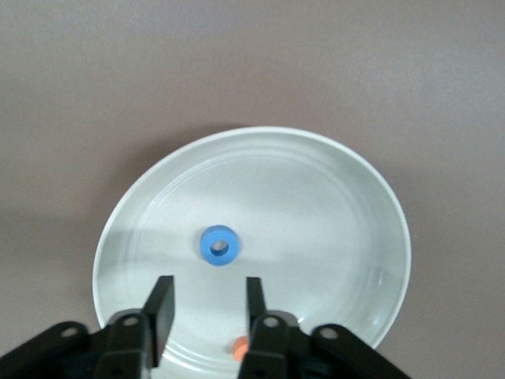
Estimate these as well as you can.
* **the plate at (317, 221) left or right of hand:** right
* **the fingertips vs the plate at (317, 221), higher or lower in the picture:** lower
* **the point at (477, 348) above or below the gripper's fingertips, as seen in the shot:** below
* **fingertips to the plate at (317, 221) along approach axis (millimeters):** 58
